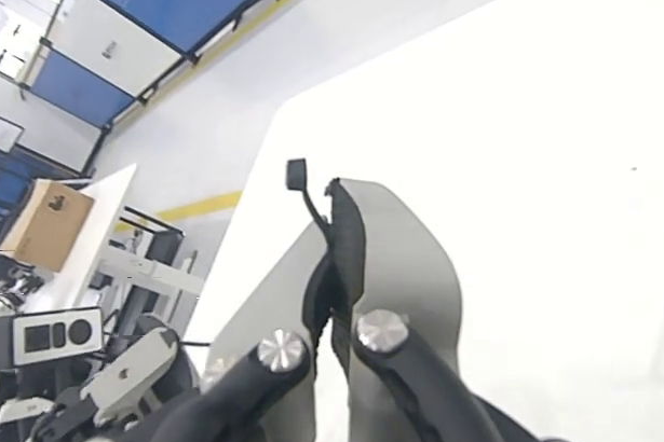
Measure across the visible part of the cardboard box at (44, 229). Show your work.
Real span ≈ 29.9 cm
Edge pixels: (27, 264), (66, 186)
Span in pixels = √((66 − 27)² + (264 − 186)²) = 87 px
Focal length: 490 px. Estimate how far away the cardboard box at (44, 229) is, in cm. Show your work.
Depth = focal length × real span / span in pixels = 490 × 29.9 / 87 = 168.4 cm
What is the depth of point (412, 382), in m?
0.078
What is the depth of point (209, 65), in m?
3.678
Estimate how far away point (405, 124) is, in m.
0.518
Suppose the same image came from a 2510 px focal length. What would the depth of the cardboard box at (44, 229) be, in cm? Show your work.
Depth = focal length × real span / span in pixels = 2510 × 29.9 / 87 = 862.6 cm
